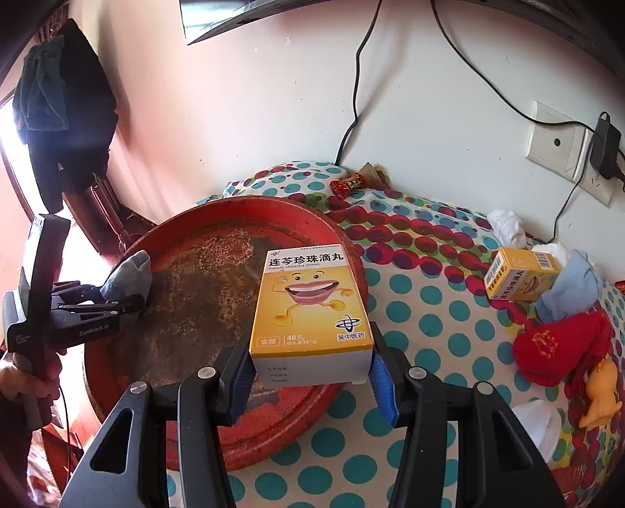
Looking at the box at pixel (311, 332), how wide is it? 5.0 cm, roughly.
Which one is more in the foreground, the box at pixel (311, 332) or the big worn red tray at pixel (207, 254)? That's the box.
